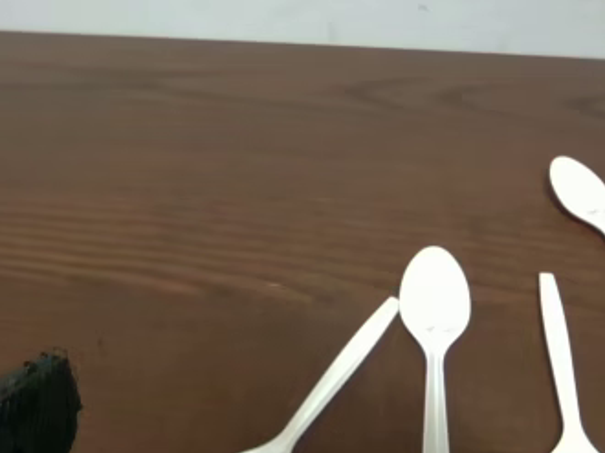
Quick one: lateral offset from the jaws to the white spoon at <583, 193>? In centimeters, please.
15.6 to the right
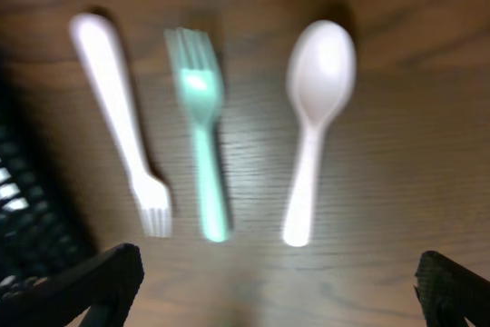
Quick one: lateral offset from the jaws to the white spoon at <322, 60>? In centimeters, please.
2.4 to the right
